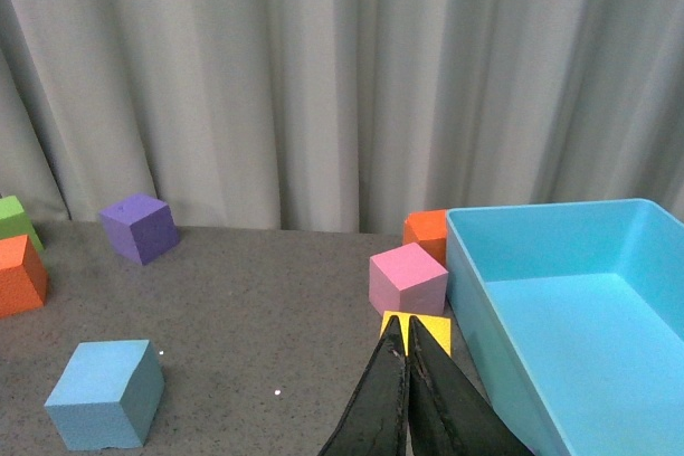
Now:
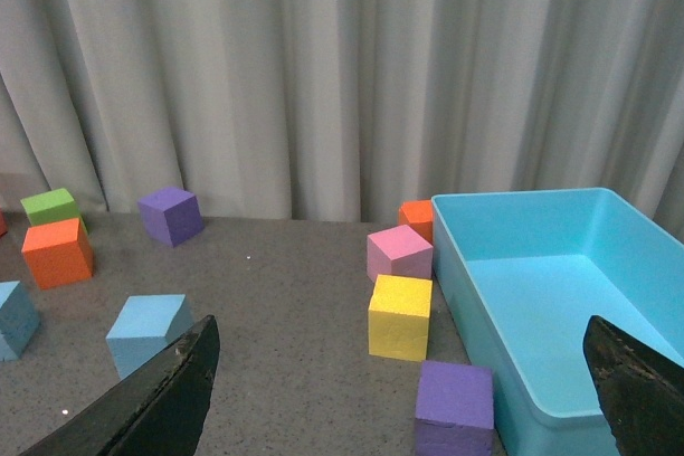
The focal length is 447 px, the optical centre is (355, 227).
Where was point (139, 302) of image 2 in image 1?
[90, 351]
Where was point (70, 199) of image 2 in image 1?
[20, 210]
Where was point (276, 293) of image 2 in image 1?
[263, 325]
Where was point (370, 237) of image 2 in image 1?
[373, 259]
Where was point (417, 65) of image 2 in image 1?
[426, 53]
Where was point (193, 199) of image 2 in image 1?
[166, 209]
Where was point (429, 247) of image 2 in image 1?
[444, 272]
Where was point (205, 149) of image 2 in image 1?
[179, 150]
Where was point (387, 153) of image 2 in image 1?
[389, 154]
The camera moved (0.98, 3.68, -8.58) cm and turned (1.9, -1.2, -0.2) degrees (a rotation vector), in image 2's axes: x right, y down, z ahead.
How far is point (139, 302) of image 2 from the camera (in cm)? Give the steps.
Match in image 1: (90, 351)
Lens distortion: small
Corrected for the turn = (90, 351) rotated by (-1.9, 1.2, 0.2) degrees = (100, 365)
Disparity in y = 365 - 302 = 63 px
Pixels from centre = 365 - 227 = 138 px
Depth = (focal length × move down - pixels from centre × move ahead) / disparity = (447 × 3.68 - 138 × (-8.58)) / 63 = (1644.96 - (-1184.04)) / 63 = 2829 / 63 = 44.9 cm
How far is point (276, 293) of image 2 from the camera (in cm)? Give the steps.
Match in image 1: (263, 325)
Lens distortion: small
Corrected for the turn = (263, 325) rotated by (-1.9, 1.2, 0.2) degrees = (272, 340)
Disparity in y = 340 - 293 = 47 px
Pixels from centre = 340 - 227 = 113 px
Depth = (focal length × move down - pixels from centre × move ahead) / disparity = (447 × 3.68 - 113 × (-8.58)) / 47 = (1644.96 - (-969.54)) / 47 = 2614.5 / 47 = 55.6 cm
